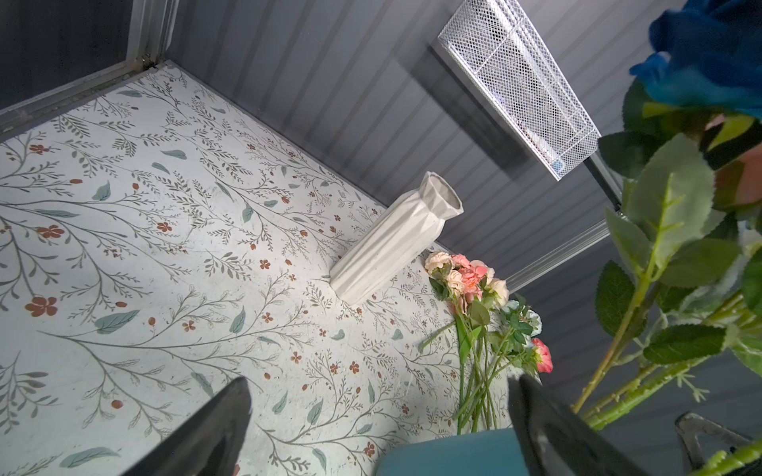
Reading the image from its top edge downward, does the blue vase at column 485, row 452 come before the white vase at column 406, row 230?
No
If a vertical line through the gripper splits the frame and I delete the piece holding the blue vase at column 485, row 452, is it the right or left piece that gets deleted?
Right
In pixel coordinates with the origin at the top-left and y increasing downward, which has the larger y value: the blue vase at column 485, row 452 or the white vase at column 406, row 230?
The blue vase
